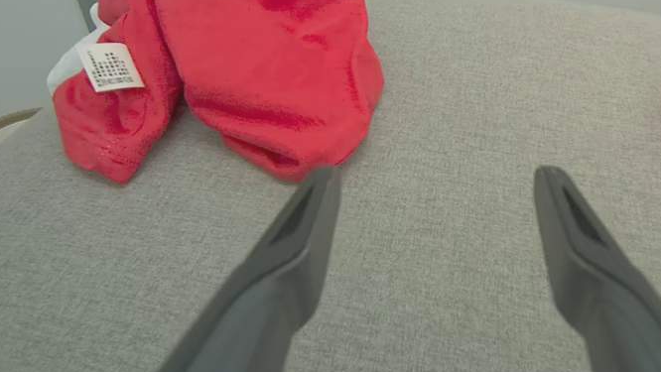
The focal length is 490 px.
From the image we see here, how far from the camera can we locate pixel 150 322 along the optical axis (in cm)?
21.8

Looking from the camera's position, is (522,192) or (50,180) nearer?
(522,192)

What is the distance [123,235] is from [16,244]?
0.163 ft

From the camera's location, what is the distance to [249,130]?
25.8cm

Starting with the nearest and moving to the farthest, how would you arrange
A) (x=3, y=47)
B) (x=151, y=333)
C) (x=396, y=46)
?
(x=151, y=333), (x=396, y=46), (x=3, y=47)

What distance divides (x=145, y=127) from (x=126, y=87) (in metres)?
0.023

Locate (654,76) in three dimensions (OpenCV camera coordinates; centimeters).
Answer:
(23.6, -8.0, 31.6)

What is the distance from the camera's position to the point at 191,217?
0.250 metres

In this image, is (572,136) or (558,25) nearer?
(572,136)

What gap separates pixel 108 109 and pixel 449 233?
0.195m

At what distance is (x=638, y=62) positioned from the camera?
330 mm

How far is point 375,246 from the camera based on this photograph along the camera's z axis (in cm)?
23.0

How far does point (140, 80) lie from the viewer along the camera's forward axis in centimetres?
28.1

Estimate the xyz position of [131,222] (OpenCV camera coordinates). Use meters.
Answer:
(-0.093, 0.017, 0.251)

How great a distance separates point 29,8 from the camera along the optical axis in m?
0.709

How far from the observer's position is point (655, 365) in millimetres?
59

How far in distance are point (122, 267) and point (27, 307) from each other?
39 mm

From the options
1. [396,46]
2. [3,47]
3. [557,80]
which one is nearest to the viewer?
[557,80]

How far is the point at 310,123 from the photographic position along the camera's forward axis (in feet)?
0.849

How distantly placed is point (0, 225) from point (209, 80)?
0.121 m

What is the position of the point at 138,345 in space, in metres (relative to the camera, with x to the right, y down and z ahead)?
(-0.075, 0.064, 0.213)

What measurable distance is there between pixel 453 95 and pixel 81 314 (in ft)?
0.744

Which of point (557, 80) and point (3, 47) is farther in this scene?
point (3, 47)
